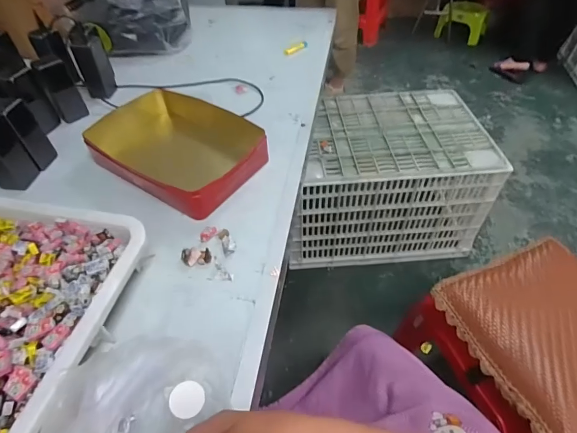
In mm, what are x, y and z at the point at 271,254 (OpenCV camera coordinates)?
(-27, 57, 542)

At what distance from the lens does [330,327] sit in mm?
1092

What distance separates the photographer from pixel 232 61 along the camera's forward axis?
3.212 ft

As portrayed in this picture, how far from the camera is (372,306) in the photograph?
113.4 cm

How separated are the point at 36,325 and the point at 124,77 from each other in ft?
2.396

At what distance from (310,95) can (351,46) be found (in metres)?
1.013

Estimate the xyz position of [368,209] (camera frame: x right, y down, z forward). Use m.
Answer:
(0.248, -0.021, 1.106)

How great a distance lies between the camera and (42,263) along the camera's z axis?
18.81 inches

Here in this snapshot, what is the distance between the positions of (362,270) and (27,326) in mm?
1015

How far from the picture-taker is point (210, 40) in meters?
1.071

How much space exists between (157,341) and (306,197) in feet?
2.238

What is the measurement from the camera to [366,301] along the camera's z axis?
114.8 centimetres

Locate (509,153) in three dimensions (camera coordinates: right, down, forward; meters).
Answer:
(1.104, -0.315, 1.771)

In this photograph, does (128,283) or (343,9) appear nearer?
(128,283)

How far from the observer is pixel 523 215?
1.447m

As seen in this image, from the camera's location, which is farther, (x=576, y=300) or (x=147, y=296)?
(x=576, y=300)

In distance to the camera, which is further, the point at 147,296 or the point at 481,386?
the point at 481,386

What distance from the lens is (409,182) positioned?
3.393ft

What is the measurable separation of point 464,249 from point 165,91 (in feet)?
3.642

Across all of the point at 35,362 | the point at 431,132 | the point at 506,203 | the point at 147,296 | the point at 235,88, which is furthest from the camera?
the point at 506,203

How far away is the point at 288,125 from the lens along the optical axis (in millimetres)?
779

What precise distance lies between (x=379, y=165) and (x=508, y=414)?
666 mm

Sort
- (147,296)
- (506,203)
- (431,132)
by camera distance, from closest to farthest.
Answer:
(147,296) → (431,132) → (506,203)
